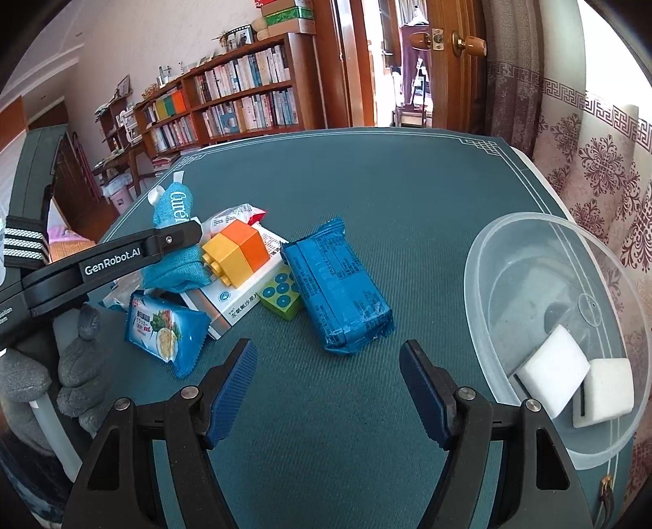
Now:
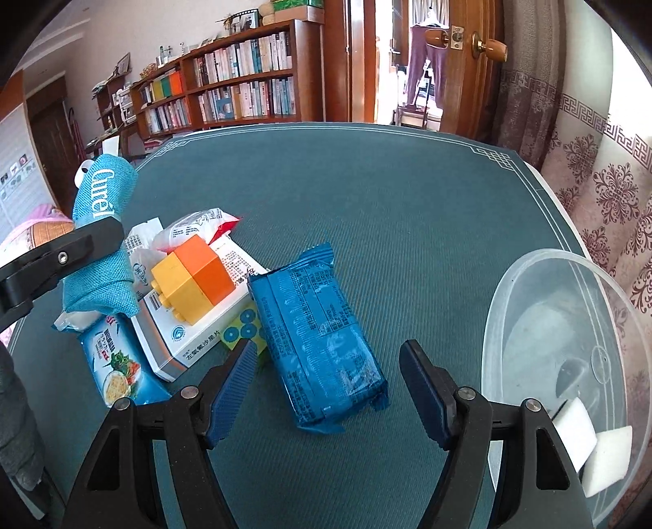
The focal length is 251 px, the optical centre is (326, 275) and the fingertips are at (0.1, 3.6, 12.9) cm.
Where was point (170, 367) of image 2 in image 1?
[217, 324]
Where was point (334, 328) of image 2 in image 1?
[348, 274]
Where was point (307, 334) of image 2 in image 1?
[329, 279]
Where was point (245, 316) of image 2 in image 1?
[279, 278]
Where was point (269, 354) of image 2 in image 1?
[301, 299]
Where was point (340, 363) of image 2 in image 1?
[355, 297]
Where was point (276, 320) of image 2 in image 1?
[305, 271]
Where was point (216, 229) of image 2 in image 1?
[249, 219]
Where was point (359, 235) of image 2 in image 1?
[365, 215]
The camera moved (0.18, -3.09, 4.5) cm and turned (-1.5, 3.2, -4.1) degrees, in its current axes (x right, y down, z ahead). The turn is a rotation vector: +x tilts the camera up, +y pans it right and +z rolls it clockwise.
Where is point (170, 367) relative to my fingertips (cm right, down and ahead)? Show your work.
Same point in image 1: (217, 324)
Lens distortion: too large to triangulate
Estimated depth ≈ 12.5 cm
Right of the camera ≈ -9.6 cm
Down from the camera ≈ 5.7 cm
From the fingertips = (right, down, depth) - fingertips = (-9.6, 5.7, 12.5) - (0.1, 3.6, 12.9) = (-9.7, 2.1, -0.4) cm
Between the fingers? no
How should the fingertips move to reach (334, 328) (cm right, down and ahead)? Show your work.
Same point in image 1: (348, 274)
Lens distortion: small
Corrected for the turn = (348, 274) rotated by (1.5, -3.2, 4.1) degrees = (334, 269)
Parallax in y = 269 - 328 = -59 px
Pixels from centre = 269 - 275 = -6 px
Depth = (focal length × move down - pixels from centre × move ahead) / parallax = (251 × (-3.09) - (-6) × 4.5) / (-59) = (-775.59 - (-27)) / (-59) = -748.59 / (-59) = 12.7 cm
Right of the camera = (x - centre x) × depth / focal length = (334 - 326) × 12.7 / 251 = 0.4 cm
Down from the camera = (y - centre y) × depth / focal length = (328 - 275) × 12.7 / 251 = 2.7 cm
From the fingertips = (right, down, depth) - fingertips = (0.4, 2.7, 12.7) - (0.1, 3.6, 12.9) = (0.3, -0.9, -0.2) cm
Between the fingers? yes
